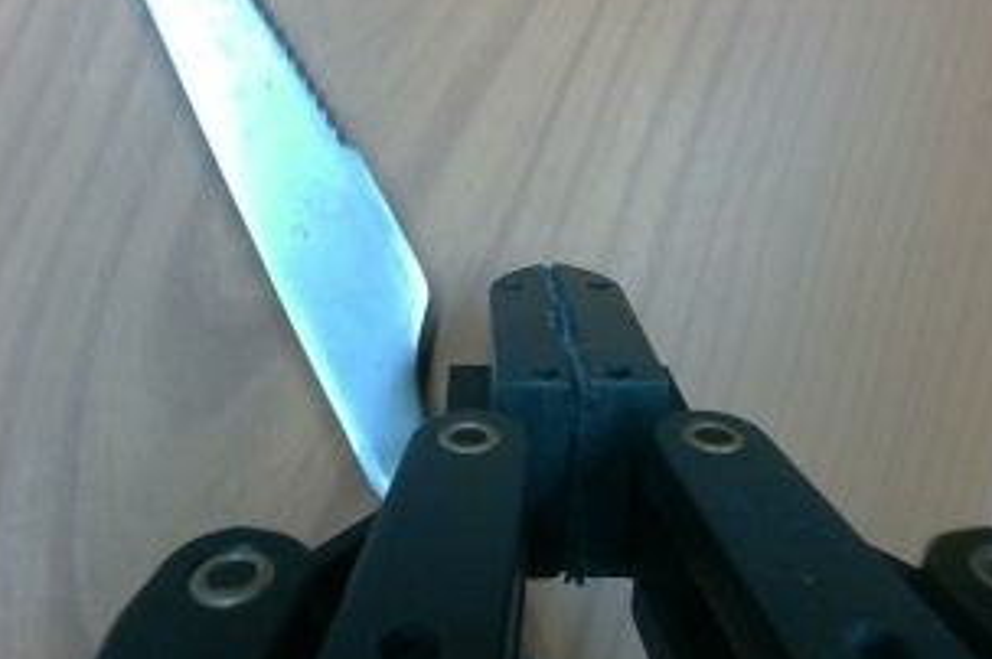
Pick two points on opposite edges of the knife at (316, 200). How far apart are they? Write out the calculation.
True size ≈ 2.1 cm
Endpoints: (251, 232), (371, 173)
Apparent size = √((371 − 251)² + (232 − 173)²) = 134 px
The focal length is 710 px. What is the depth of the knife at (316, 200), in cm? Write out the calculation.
Depth = focal length × true size ÷ apparent size = 710 × 2.1 ÷ 134 = 11.1 cm
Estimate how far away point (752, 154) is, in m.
0.126
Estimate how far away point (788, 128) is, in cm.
12.8
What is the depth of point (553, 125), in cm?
12.1
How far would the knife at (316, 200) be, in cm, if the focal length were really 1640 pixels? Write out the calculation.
Depth = focal length × true size ÷ apparent size = 1640 × 2.1 ÷ 134 = 25.7 cm
